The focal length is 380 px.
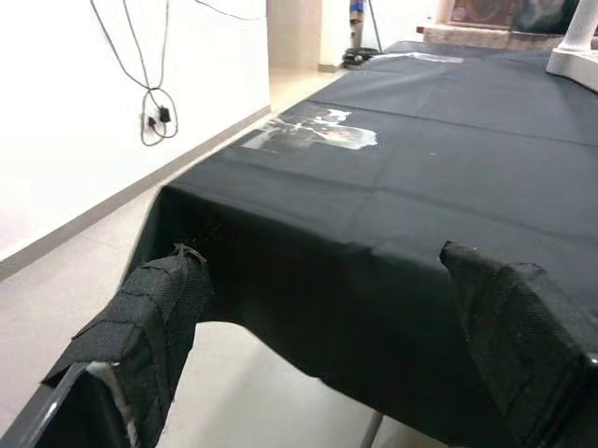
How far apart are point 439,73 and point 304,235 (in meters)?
0.519

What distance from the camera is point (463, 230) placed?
0.853 ft

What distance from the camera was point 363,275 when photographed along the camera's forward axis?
24.3 cm

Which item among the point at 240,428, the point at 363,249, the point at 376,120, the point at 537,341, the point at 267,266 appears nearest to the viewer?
the point at 537,341

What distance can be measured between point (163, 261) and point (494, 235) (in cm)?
23.5

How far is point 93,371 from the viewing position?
2.29 inches

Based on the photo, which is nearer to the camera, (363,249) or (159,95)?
(363,249)

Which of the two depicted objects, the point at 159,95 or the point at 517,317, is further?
the point at 159,95

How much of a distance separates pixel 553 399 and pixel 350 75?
24.72 inches

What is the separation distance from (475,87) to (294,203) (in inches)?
17.17

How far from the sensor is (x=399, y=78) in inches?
23.84

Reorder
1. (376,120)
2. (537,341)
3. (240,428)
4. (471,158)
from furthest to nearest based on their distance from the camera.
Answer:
1. (240,428)
2. (376,120)
3. (471,158)
4. (537,341)

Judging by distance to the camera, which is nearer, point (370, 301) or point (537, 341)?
point (537, 341)

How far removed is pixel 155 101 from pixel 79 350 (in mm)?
1792

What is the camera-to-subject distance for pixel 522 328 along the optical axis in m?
0.072

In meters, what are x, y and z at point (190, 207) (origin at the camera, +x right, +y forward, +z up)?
(-0.086, 0.293, 0.014)

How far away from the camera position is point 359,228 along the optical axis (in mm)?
260

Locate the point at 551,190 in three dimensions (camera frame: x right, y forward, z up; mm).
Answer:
(207, 309, 29)

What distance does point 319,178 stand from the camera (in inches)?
12.55

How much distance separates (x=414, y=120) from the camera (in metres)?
0.442

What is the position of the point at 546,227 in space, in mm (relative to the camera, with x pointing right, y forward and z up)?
(173, 265, -1)

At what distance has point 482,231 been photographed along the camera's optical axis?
259 millimetres
